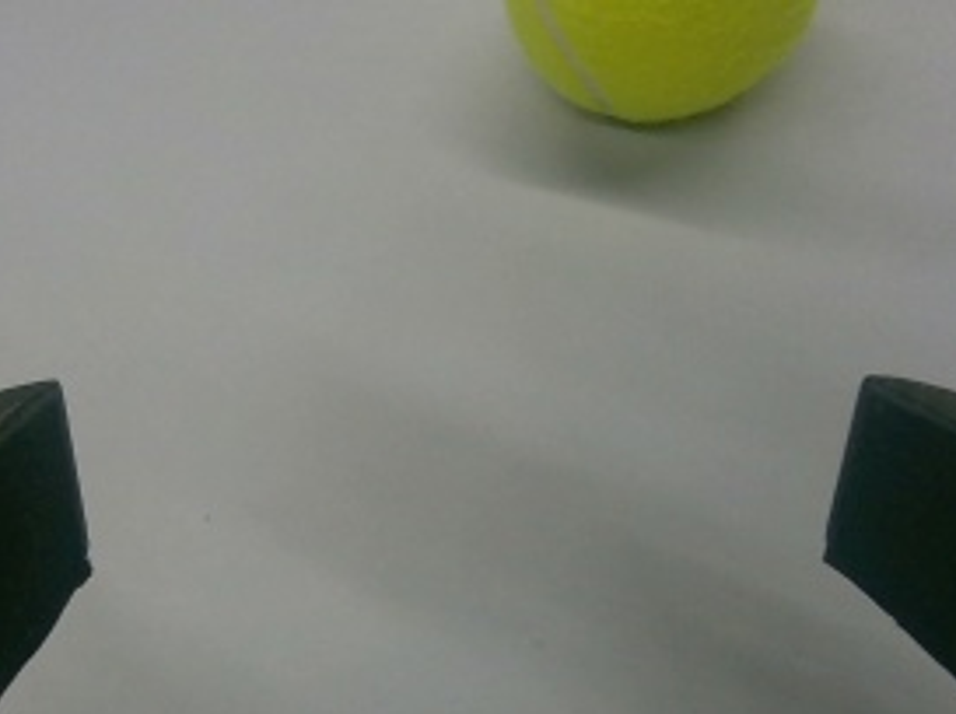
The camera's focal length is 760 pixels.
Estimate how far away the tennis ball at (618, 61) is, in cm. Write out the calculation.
True span: about 4.9 cm
Opposite edges: (530, 61), (779, 61)
Span in pixels = 779 - 530 = 249 px
Depth = focal length * true span / span in pixels = 760 * 4.9 / 249 = 15.0 cm
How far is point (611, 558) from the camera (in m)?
0.14
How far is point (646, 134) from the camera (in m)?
0.18
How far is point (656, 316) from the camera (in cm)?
15.5
